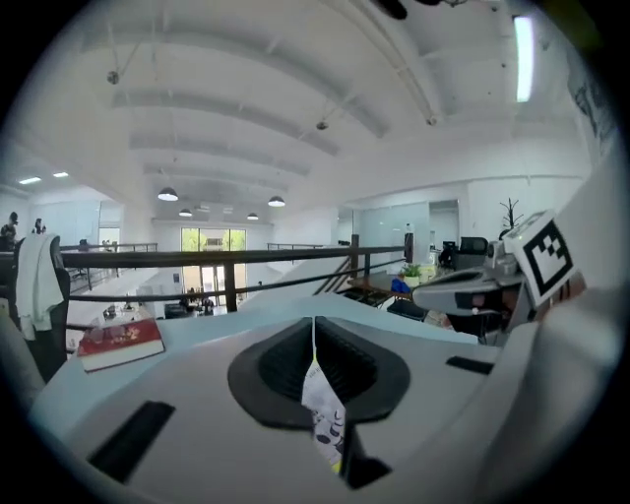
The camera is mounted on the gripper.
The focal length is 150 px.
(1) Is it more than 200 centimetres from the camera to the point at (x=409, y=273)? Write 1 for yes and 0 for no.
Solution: 0
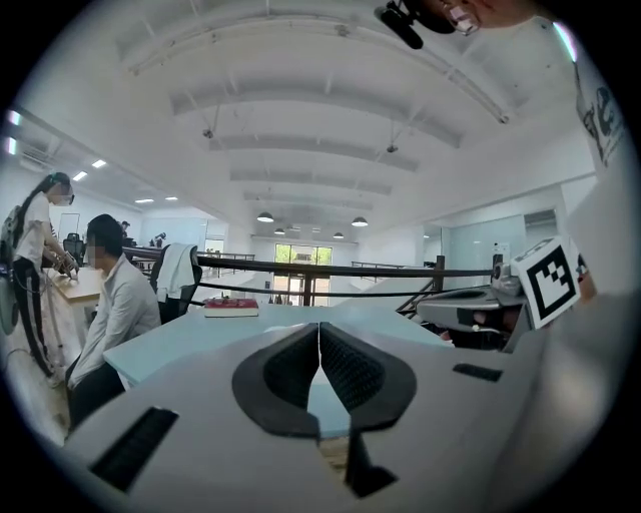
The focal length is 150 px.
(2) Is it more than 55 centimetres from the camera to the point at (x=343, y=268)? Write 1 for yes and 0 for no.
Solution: 1
